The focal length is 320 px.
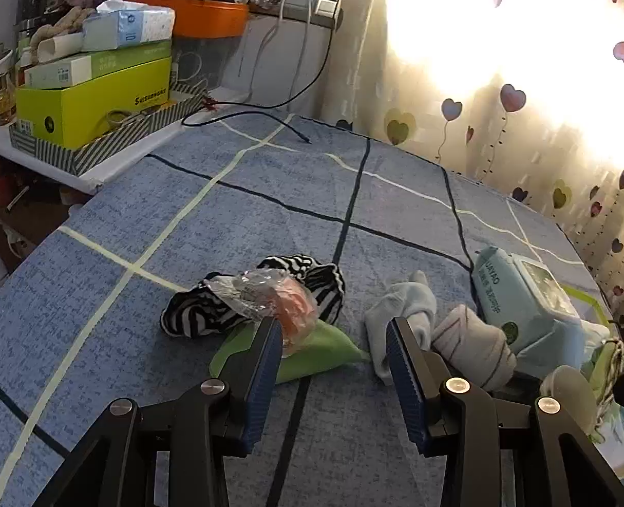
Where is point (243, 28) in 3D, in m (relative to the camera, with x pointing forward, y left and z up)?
(0.566, 0.163, 0.501)

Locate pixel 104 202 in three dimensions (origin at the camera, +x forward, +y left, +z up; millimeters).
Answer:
(277, 220, 52)

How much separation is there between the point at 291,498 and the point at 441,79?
66.4cm

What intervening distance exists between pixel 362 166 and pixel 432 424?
454 millimetres

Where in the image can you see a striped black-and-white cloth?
(209, 310)

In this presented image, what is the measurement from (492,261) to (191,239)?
0.314 metres

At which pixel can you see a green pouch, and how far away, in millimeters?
(313, 354), 206 millimeters

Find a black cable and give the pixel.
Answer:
(250, 112)

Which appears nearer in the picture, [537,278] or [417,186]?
[537,278]

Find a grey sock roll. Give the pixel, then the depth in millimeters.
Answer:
(474,344), 220 millimeters

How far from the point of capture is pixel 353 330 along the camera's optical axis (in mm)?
250

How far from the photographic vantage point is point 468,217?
1.494 ft

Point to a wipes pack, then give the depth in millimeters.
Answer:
(518, 294), 257 millimeters

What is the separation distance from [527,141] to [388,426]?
680 millimetres

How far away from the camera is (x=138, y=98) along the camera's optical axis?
1.414ft

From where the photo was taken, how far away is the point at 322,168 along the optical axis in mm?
440

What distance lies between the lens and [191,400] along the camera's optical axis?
72 millimetres

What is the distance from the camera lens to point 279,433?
0.578 feet

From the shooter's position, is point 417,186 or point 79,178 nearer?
point 79,178

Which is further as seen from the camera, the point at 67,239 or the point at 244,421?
the point at 67,239

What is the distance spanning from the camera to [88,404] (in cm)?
14.9

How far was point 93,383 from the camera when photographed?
0.525 ft
